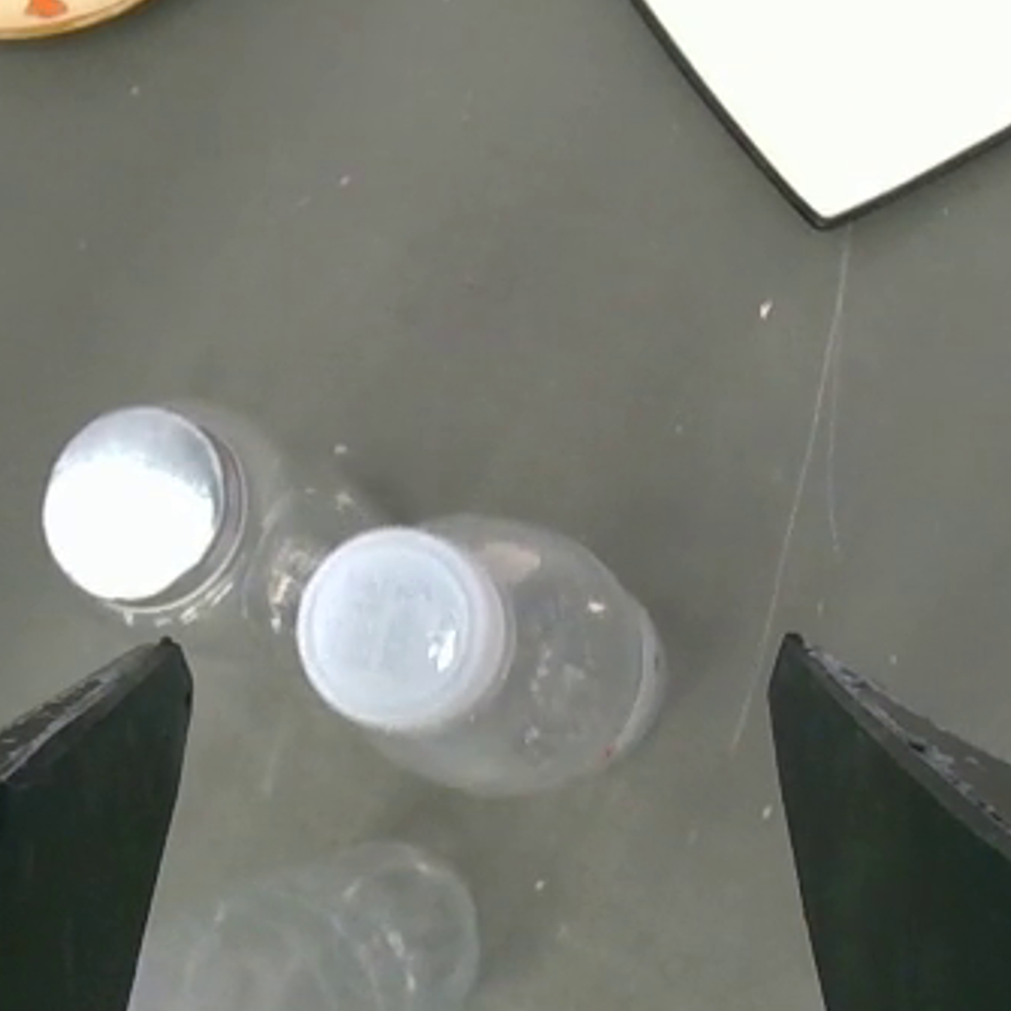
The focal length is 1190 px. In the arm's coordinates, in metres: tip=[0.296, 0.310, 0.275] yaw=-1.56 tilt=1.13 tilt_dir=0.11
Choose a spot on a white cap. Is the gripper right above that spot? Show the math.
White cap: pixel (405, 620)
Spot straight below the gripper: (605, 730)
Gap right in the image ≈ -0.020 m
Gap up in the image ≈ 0.012 m
Image right, in the arm's axes = (cos(yaw), sin(yaw)) = (cos(-1.56), sin(-1.56)) = (0.011, -1.000)
Image up, in the arm's axes = (-sin(yaw), cos(yaw)) = (1.000, 0.011)
Move = gap right × image right + gap up × image up = -0.020 × (0.011, -1.000) + 0.012 × (1.000, 0.011) = (0.012, 0.020) m
Goal = tip + move = (0.296, 0.310) + (0.012, 0.020) = (0.308, 0.330) m
Distance to move = √(0.012² + 0.020²) = 0.023 m
Lined up (within 0.02 m)? 0.023 ≥ 0.02, so no
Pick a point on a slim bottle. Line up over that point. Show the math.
Slim bottle: pixel (185, 520)
Spot straight below the gripper: (605, 730)
Gap right in the image ≈ -0.106 m
Gap up in the image ≈ 0.053 m
Image right, in the arm's axes = (cos(yaw), sin(yaw)) = (cos(-1.56), sin(-1.56)) = (0.011, -1.000)
Image up, in the arm's axes = (-sin(yaw), cos(yaw)) = (1.000, 0.011)
Move = gap right × image right + gap up × image up = -0.106 × (0.011, -1.000) + 0.053 × (1.000, 0.011) = (0.052, 0.107) m
Goal = tip + move = (0.296, 0.310) + (0.052, 0.107) = (0.348, 0.417) m
Distance to move = √(0.052² + 0.107²) = 0.119 m
Lined up already (within 0.02 m)? 0.119 ≥ 0.02, so no
